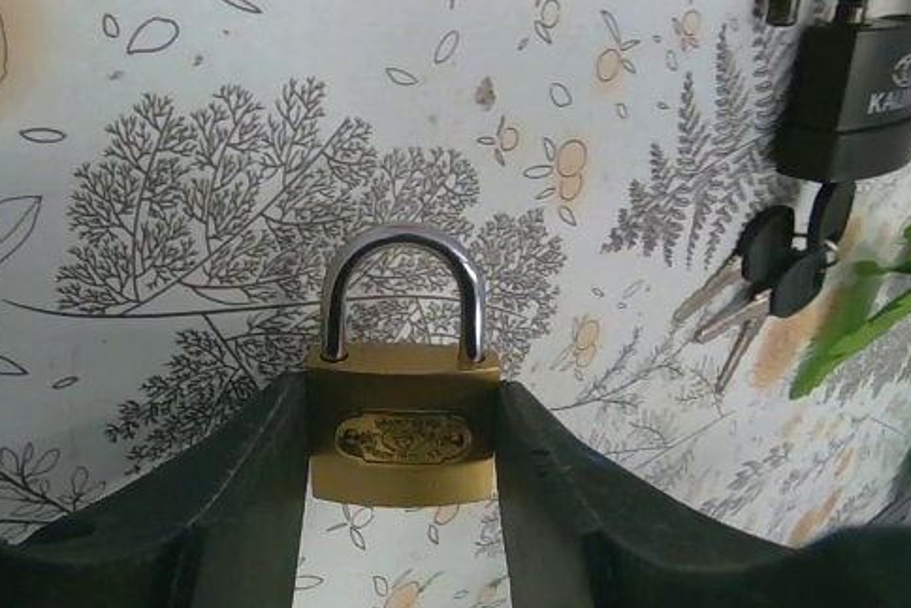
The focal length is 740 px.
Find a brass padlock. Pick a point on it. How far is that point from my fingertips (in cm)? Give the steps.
Where the fingertips would meet: at (402, 395), depth ≈ 14.9 cm
Brass padlock: at (399, 413), depth ≈ 13.9 cm
Forward = object depth - fingertip depth = 13.9 - 14.9 = -1.0 cm
Right of the fingertips ≈ 0.0 cm
Down from the fingertips ≈ 0.2 cm
Total distance = sqrt(forward^2 + right^2 + down^2) = sqrt((-1.0)^2 + 0.0^2 + 0.2^2) = 1.0 cm
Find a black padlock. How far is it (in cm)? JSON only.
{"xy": [851, 119], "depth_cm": 22.9}
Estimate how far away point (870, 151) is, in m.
0.236
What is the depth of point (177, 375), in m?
0.138
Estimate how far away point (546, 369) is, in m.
0.215
